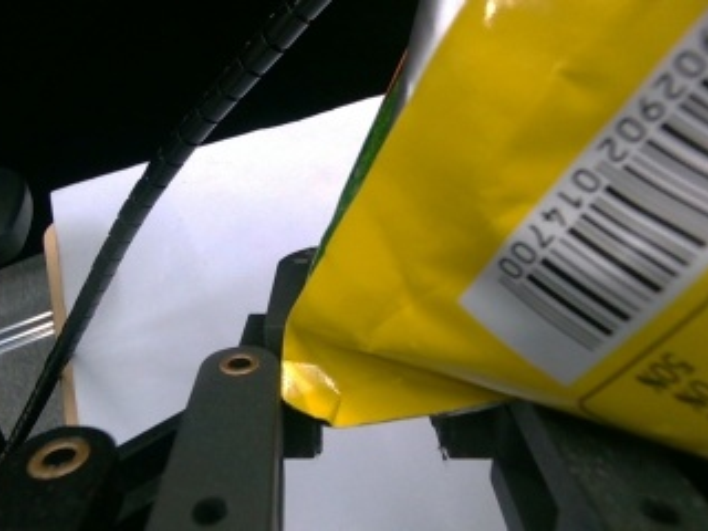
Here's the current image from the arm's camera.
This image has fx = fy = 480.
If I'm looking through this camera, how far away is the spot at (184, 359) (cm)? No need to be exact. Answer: 26 cm
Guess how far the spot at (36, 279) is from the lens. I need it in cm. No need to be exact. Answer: 128 cm
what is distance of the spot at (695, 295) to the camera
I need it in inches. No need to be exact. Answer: 2 in
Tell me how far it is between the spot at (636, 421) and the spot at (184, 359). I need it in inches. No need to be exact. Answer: 9 in
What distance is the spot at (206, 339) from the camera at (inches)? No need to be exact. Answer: 10 in
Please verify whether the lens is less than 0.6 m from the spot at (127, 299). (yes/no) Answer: yes
